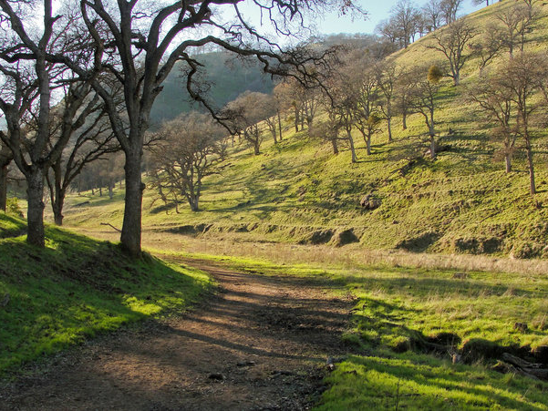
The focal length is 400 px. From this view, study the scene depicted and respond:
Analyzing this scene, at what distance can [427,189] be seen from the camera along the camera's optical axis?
4005 cm

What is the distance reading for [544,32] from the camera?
70504mm

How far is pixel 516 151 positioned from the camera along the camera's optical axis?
39.0 meters

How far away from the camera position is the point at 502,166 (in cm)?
3920

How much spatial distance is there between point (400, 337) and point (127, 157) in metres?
10.8

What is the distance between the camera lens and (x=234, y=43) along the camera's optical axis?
17.2 meters

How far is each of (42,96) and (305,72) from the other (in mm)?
9690

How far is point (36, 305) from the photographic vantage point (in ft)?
28.1

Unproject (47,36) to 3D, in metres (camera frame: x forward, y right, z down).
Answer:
(12.19, -6.95, -5.18)

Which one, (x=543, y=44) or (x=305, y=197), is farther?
(x=543, y=44)

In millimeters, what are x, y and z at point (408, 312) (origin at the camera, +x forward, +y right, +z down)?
(11898, 3957, 3150)

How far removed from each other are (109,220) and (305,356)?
57326mm

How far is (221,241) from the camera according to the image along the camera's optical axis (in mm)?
40633

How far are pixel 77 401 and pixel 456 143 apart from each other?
4741cm

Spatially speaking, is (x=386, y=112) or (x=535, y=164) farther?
(x=386, y=112)

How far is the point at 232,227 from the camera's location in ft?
146

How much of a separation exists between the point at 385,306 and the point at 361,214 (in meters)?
28.4

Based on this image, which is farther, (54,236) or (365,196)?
(365,196)

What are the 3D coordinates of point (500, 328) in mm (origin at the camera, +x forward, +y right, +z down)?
(10051, 5618, 3058)

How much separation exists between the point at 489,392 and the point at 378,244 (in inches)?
1112

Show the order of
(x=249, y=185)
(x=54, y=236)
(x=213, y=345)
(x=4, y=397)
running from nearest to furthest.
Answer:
(x=4, y=397), (x=213, y=345), (x=54, y=236), (x=249, y=185)

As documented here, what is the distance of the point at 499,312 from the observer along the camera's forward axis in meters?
11.2

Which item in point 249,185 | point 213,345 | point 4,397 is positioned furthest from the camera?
point 249,185
